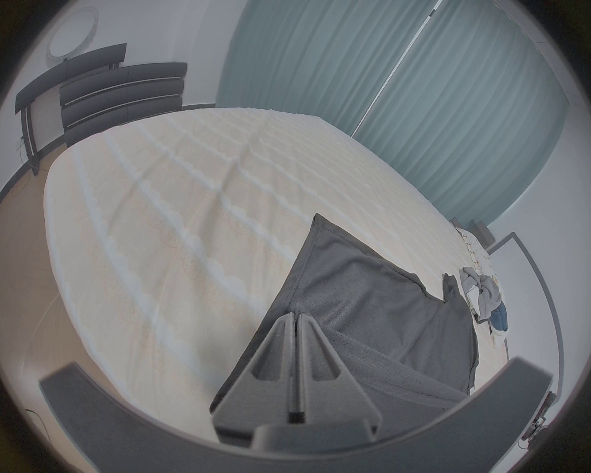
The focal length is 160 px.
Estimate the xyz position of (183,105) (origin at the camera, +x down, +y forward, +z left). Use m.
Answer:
(-1.423, 1.201, 1.206)

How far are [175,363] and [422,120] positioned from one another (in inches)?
67.56

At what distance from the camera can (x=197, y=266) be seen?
0.141m

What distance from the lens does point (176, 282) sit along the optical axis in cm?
12.4

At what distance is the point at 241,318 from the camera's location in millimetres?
134

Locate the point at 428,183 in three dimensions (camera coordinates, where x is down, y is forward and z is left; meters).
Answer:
(-0.482, 1.148, -1.214)

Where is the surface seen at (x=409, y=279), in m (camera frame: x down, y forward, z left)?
(0.078, 0.251, -0.213)

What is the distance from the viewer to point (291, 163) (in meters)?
0.348

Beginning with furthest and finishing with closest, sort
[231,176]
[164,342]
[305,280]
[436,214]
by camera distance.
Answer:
1. [436,214]
2. [231,176]
3. [305,280]
4. [164,342]

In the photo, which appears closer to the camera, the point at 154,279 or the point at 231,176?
the point at 154,279

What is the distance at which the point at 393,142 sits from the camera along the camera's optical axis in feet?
3.593

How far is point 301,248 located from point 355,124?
1446mm

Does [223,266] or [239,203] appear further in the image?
[239,203]

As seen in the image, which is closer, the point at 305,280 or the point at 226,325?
the point at 226,325

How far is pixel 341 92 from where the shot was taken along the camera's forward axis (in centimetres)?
102.6

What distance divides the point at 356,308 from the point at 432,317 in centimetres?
20.2

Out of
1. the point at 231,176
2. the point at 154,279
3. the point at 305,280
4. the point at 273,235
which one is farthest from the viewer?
the point at 231,176

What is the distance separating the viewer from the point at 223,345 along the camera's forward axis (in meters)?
0.113

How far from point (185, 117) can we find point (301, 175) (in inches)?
14.14

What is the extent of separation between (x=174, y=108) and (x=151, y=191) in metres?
1.922

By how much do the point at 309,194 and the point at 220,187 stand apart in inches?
6.34

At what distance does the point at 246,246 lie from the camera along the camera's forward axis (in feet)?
0.596

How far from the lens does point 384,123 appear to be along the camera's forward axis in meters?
1.038
